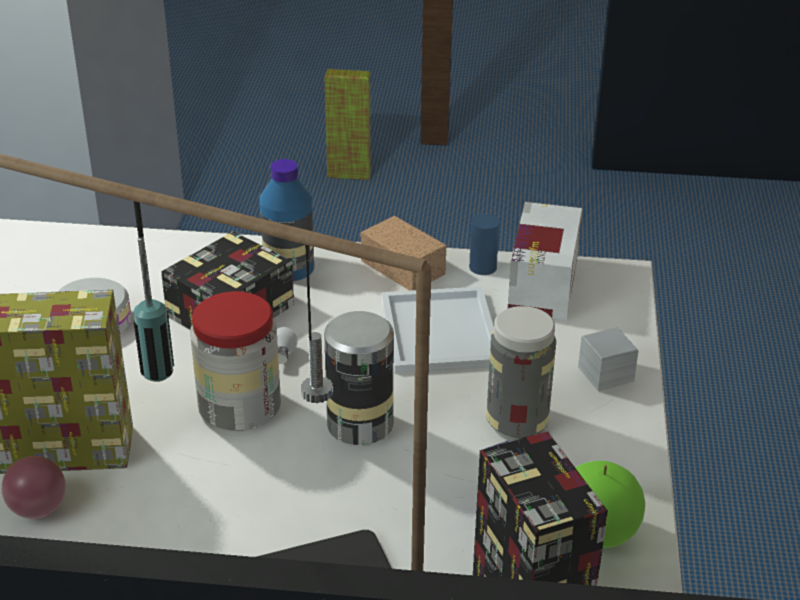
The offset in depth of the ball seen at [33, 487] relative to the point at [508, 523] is 0.16 m.
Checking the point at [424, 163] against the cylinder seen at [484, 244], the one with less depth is the cylinder seen at [484, 244].
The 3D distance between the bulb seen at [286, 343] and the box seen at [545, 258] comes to 0.30 m.
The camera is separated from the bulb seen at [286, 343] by 1.38 m.
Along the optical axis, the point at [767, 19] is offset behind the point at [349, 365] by 1.72 m.
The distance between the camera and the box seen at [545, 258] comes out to 1.42 m.
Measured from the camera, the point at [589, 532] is 0.97 m away.
